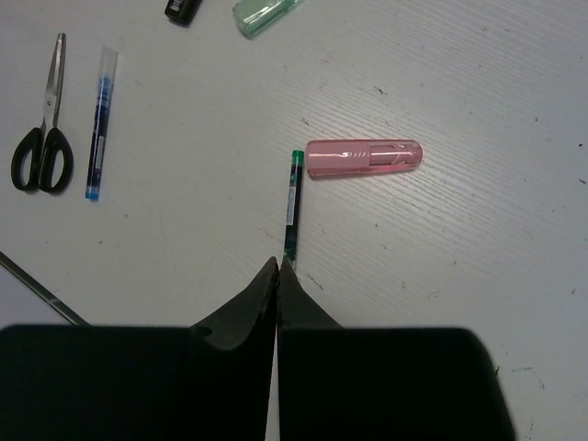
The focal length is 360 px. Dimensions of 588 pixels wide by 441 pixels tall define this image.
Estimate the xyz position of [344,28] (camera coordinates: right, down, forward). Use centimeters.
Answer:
(4.1, -15.7, 28.5)

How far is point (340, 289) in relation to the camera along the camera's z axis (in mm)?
272

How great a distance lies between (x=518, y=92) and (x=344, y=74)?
0.13 metres

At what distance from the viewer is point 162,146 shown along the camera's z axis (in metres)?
0.32

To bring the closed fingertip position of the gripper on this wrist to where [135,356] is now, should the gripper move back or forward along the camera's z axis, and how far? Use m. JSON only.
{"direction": "back", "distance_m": 0.118}

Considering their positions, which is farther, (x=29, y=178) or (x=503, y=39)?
(x=29, y=178)

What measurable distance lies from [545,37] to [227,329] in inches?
11.87

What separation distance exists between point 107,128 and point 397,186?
0.27 m

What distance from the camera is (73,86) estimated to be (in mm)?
343

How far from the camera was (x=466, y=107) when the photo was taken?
260 mm

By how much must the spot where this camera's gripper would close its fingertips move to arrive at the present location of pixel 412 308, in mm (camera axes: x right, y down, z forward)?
(92, 43, 110)

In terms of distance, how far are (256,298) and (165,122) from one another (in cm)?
26.5

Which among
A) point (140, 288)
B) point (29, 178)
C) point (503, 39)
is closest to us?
point (503, 39)

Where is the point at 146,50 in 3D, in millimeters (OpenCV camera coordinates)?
(-135, -160, 327)

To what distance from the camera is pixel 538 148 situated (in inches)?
9.73

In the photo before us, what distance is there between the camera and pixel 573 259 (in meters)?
0.24

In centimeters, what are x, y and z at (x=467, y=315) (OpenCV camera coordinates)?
(12.1, 6.3, 25.1)

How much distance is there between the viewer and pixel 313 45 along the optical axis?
29.0 cm

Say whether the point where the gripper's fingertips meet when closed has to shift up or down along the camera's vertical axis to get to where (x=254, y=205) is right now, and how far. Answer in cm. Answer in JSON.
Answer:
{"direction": "up", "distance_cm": 3.3}

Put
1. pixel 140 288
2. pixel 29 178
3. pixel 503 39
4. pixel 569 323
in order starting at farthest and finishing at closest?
1. pixel 29 178
2. pixel 140 288
3. pixel 503 39
4. pixel 569 323

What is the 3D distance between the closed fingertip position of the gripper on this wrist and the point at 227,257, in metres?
0.15

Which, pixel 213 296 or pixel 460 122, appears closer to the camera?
pixel 460 122

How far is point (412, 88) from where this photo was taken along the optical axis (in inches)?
10.62

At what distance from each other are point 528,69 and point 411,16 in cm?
9.4

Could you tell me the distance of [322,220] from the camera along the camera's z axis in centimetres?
27.9

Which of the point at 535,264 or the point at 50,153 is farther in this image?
the point at 50,153

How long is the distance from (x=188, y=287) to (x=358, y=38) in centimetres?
24.4
